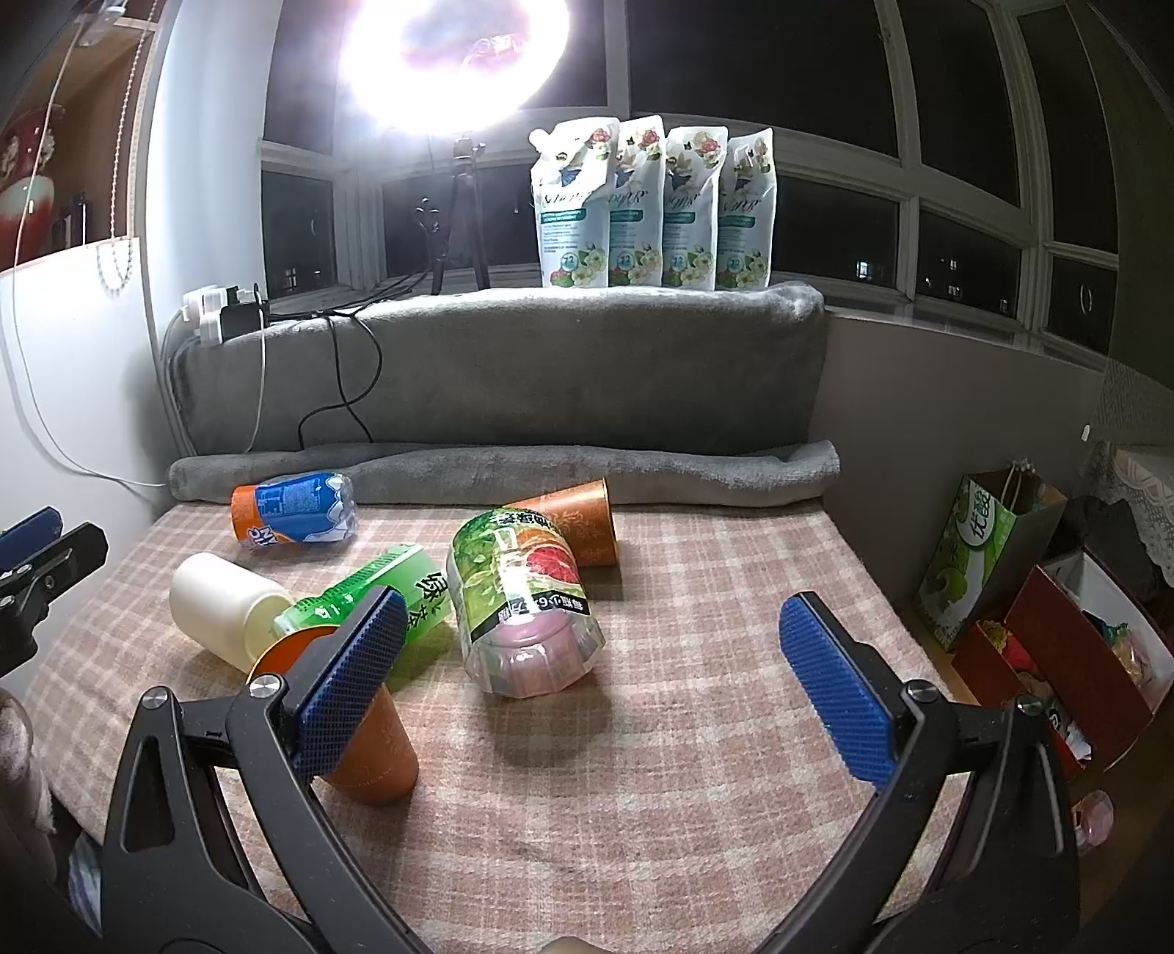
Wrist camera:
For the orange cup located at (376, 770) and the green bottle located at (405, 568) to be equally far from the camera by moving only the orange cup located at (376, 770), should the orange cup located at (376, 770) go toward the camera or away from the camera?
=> away from the camera
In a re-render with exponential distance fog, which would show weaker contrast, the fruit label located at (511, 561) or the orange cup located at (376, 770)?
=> the fruit label
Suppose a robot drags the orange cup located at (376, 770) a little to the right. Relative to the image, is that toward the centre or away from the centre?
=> toward the centre
